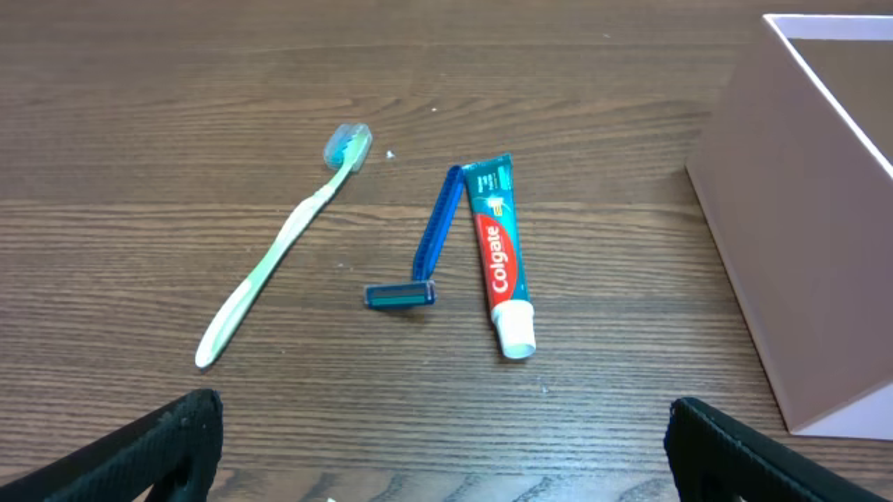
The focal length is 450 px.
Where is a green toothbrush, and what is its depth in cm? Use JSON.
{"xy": [349, 145], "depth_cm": 31.2}
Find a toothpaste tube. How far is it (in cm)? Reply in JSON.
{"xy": [489, 175], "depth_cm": 29.4}
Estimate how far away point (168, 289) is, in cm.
25.5
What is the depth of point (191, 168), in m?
0.32
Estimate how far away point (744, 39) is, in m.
0.43
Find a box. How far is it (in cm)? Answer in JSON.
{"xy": [789, 161], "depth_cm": 20.9}
